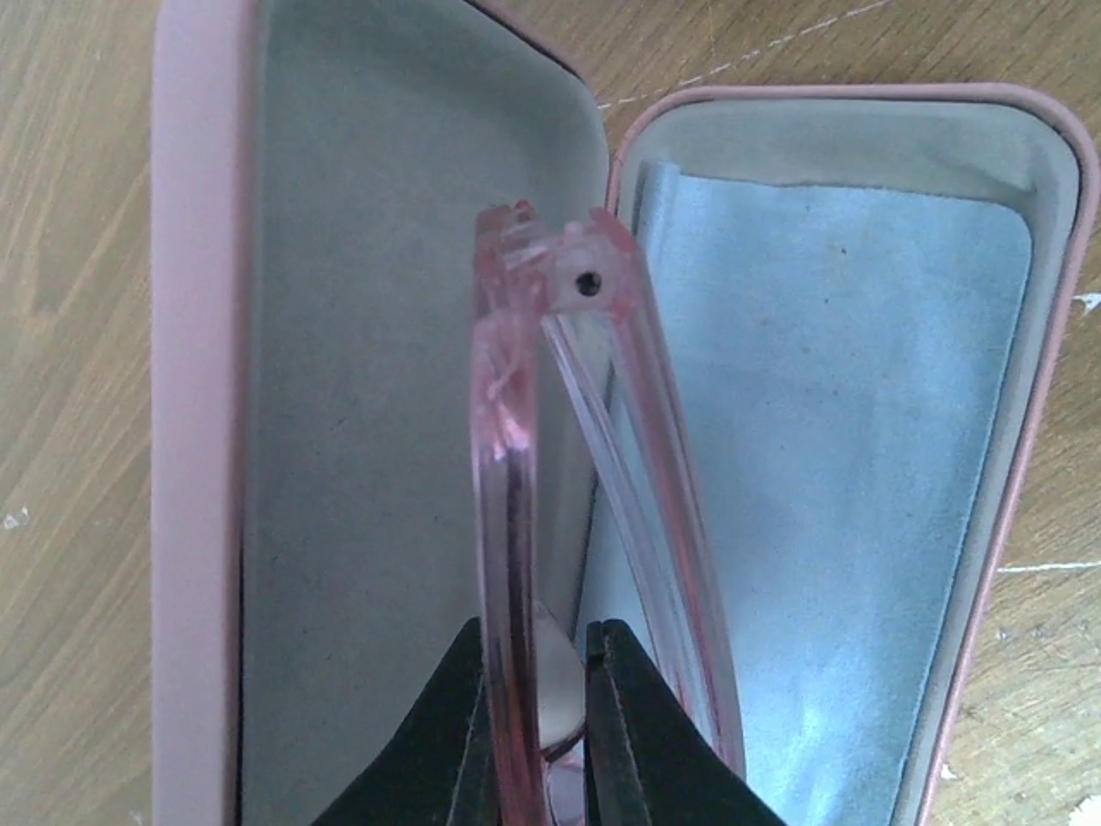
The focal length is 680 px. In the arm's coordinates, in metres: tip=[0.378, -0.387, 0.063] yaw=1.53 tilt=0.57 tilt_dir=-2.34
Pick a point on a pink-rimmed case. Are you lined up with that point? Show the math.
Pink-rimmed case: at (312, 133)
Where the gripper would land: (640, 581)
Offset right in the image ≈ -0.023 m
Offset up in the image ≈ 0.070 m
Image right, in the arm's axes = (cos(yaw), sin(yaw)) = (cos(1.53), sin(1.53)) = (0.041, 0.999)
Image up, in the arm's axes = (-sin(yaw), cos(yaw)) = (-0.999, 0.041)
Move = offset right × image right + offset up × image up = -0.023 × (0.041, 0.999) + 0.070 × (-0.999, 0.041) = (-0.071, -0.020) m
Target = tip + move = (0.378, -0.387) + (-0.071, -0.020) = (0.307, -0.407) m
Distance to move = √((-0.071)² + (-0.020)²) = 0.074 m
Lined up (within 0.02 m)? 0.074 ≥ 0.02, so no
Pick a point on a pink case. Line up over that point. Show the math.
Pink case: at (212, 43)
Where the gripper would land: (640, 581)
Offset right in the image ≈ -0.025 m
Offset up in the image ≈ 0.076 m
Image right, in the arm's axes = (cos(yaw), sin(yaw)) = (cos(1.53), sin(1.53)) = (0.041, 0.999)
Image up, in the arm's axes = (-sin(yaw), cos(yaw)) = (-0.999, 0.041)
Move = offset right × image right + offset up × image up = -0.025 × (0.041, 0.999) + 0.076 × (-0.999, 0.041) = (-0.077, -0.022) m
Target = tip + move = (0.378, -0.387) + (-0.077, -0.022) = (0.301, -0.409) m
Distance to move = √((-0.077)² + (-0.022)²) = 0.080 m
Already lined up (within 0.02 m)? 0.080 ≥ 0.02, so no
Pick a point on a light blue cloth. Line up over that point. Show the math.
Light blue cloth: at (838, 319)
Where the gripper would land: (640, 581)
Offset right in the image ≈ 0.034 m
Offset up in the image ≈ 0.048 m
Image right, in the arm's axes = (cos(yaw), sin(yaw)) = (cos(1.53), sin(1.53)) = (0.041, 0.999)
Image up, in the arm's axes = (-sin(yaw), cos(yaw)) = (-0.999, 0.041)
Move = offset right × image right + offset up × image up = 0.034 × (0.041, 0.999) + 0.048 × (-0.999, 0.041) = (-0.047, 0.036) m
Target = tip + move = (0.378, -0.387) + (-0.047, 0.036) = (0.331, -0.351) m
Distance to move = √((-0.047)² + 0.036²) = 0.059 m
Already lined up (within 0.02 m)? 0.059 ≥ 0.02, so no
